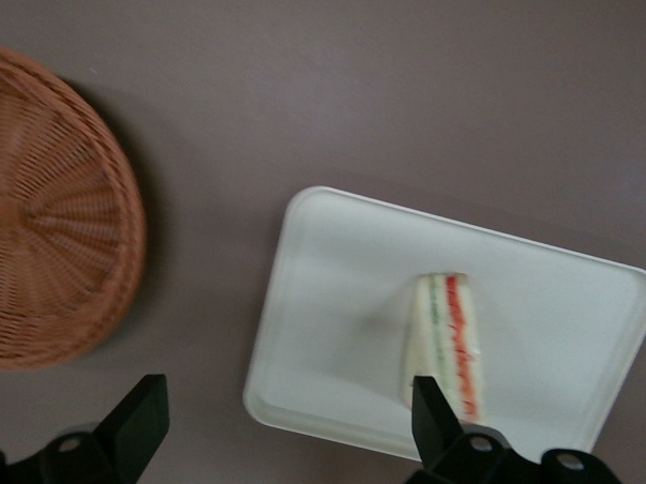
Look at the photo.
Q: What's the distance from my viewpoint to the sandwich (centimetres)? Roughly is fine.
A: About 38 cm.
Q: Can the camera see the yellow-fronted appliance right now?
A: No.
